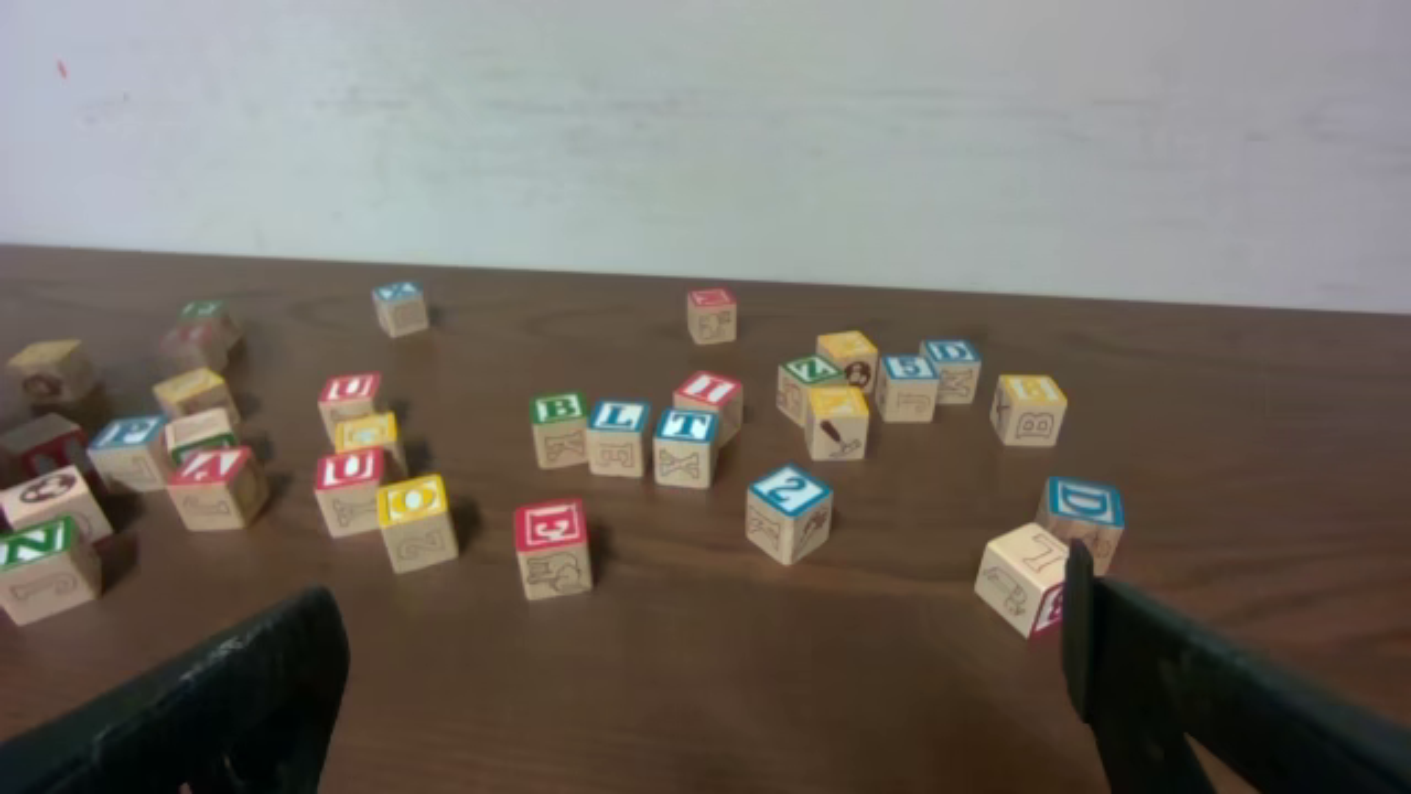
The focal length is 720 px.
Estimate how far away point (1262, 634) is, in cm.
29.9
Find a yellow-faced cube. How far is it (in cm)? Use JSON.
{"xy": [1026, 409], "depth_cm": 40.2}
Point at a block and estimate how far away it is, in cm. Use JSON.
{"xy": [552, 526], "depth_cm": 31.3}
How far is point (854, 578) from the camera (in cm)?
32.6
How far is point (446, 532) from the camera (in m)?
0.329
